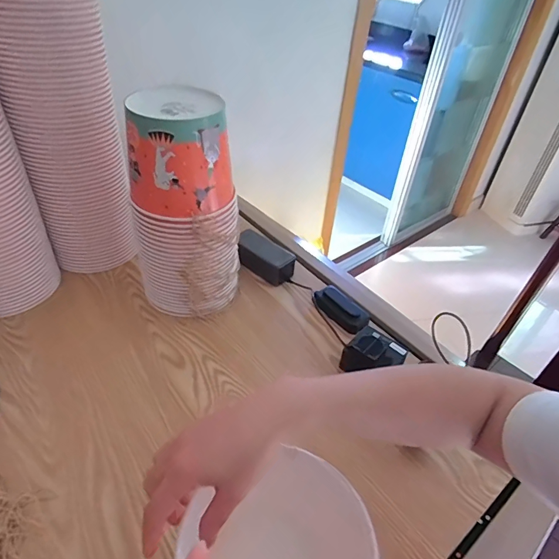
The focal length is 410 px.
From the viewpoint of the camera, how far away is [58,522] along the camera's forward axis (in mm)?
451

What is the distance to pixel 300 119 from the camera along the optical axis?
4.656ft

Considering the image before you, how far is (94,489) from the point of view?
48.1cm

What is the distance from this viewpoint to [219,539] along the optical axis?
0.425 m

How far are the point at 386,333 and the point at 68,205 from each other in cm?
58.7

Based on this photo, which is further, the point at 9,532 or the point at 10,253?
the point at 10,253

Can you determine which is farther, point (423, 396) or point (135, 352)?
point (135, 352)

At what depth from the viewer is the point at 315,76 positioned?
137.8 cm

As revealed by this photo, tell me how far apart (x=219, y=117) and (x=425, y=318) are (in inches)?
69.84

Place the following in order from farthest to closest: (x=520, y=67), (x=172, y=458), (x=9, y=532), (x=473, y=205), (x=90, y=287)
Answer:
(x=473, y=205) > (x=520, y=67) > (x=90, y=287) > (x=9, y=532) > (x=172, y=458)

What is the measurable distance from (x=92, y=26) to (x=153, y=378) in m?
0.504

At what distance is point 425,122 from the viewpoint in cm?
203.5

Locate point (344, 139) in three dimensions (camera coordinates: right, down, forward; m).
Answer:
(0.228, -0.489, 1.438)

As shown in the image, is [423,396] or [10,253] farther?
[10,253]

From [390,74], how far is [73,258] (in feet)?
6.397

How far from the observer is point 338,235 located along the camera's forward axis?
221.5 cm

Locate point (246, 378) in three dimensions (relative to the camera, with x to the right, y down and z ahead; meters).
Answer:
(-0.049, 0.146, 0.606)

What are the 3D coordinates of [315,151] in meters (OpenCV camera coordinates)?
(0.124, -0.445, 1.426)

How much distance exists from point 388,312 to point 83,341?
51.7 centimetres

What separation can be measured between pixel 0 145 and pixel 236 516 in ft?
1.865

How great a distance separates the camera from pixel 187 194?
21.83 inches

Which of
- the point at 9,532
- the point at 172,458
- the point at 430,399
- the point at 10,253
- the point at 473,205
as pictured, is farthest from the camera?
the point at 473,205

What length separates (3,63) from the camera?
0.558 m
